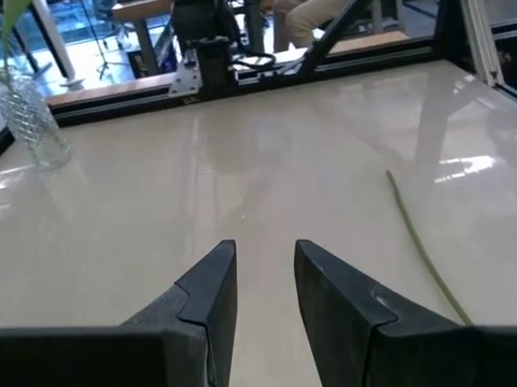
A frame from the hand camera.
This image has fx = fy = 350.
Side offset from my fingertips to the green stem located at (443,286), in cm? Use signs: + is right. +13.6
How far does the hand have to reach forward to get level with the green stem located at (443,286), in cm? 10.9
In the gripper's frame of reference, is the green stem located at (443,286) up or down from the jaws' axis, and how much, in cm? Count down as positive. +8.5
